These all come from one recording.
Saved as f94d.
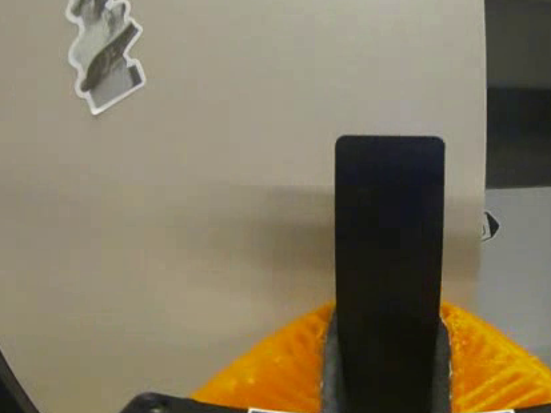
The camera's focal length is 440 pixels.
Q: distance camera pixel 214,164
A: 14.2 cm
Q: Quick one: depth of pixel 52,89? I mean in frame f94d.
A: 15.0 cm
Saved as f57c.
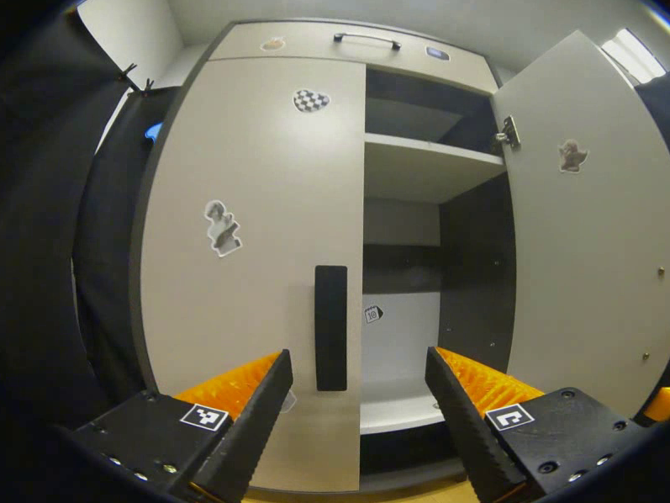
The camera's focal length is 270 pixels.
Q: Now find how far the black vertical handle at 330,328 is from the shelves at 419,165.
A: 27.6 cm
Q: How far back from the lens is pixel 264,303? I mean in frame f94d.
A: 14.8 cm
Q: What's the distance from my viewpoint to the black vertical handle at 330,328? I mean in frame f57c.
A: 22.1 cm
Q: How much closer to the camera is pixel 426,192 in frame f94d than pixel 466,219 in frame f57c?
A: 34.6 cm
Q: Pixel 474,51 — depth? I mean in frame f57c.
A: 32.4 cm
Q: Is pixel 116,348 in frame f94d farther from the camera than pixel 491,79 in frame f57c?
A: no
